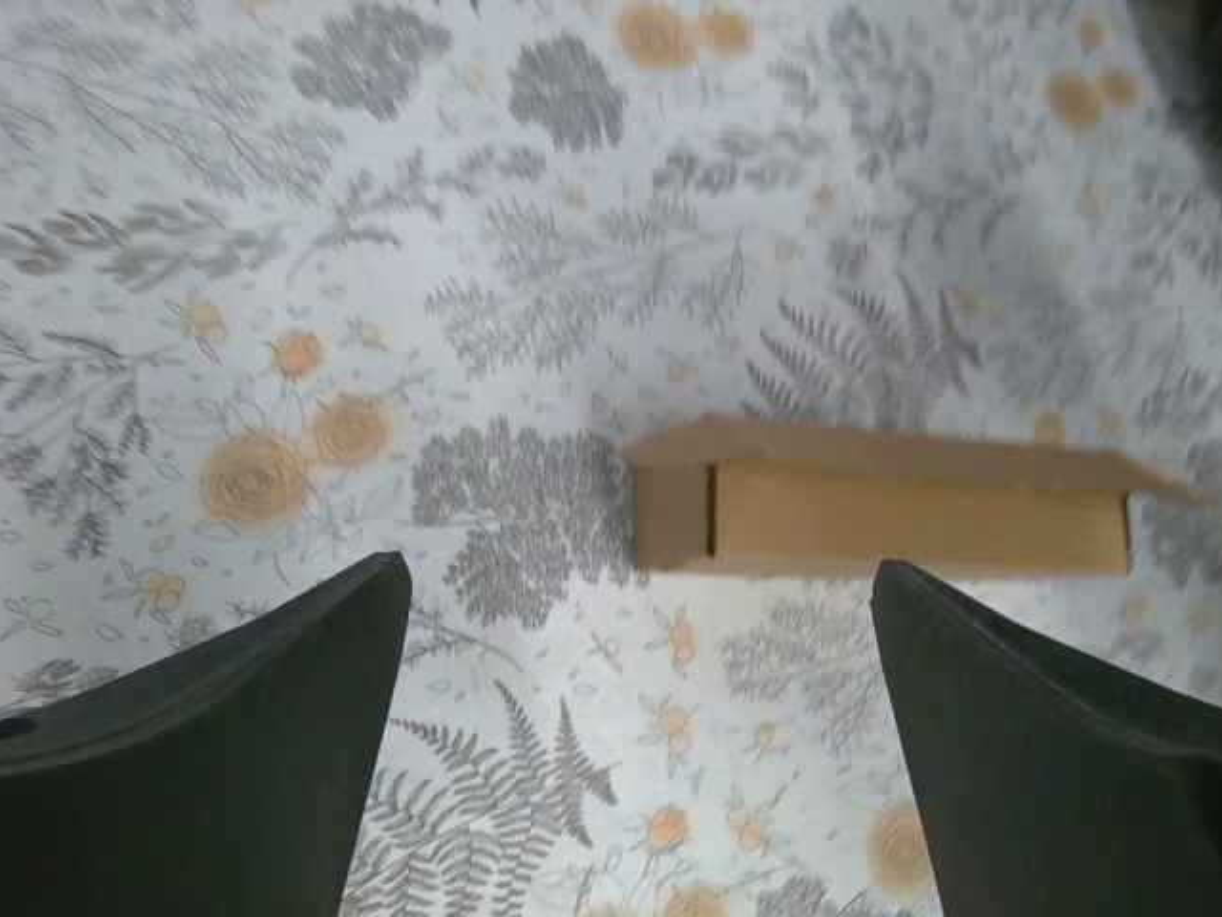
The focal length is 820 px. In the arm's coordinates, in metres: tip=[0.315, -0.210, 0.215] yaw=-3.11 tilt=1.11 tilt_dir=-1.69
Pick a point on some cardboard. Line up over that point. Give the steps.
Cardboard: at (774, 497)
Spot straight below the gripper: (507, 614)
Offset right in the image ≈ 0.079 m
Offset up in the image ≈ 0.037 m
Image right, in the arm's axes = (cos(yaw), sin(yaw)) = (cos(-3.11), sin(-3.11)) = (-1.000, -0.032)
Image up, in the arm's axes = (-sin(yaw), cos(yaw)) = (0.032, -1.000)
Move = offset right × image right + offset up × image up = 0.079 × (-1.000, -0.032) + 0.037 × (0.032, -1.000) = (-0.078, -0.040) m
Goal = tip + move = (0.315, -0.210) + (-0.078, -0.040) = (0.237, -0.250) m
Distance to move = √((-0.078)² + (-0.040)²) = 0.088 m
Already lined up (within 0.02 m)? 0.088 ≥ 0.02, so no
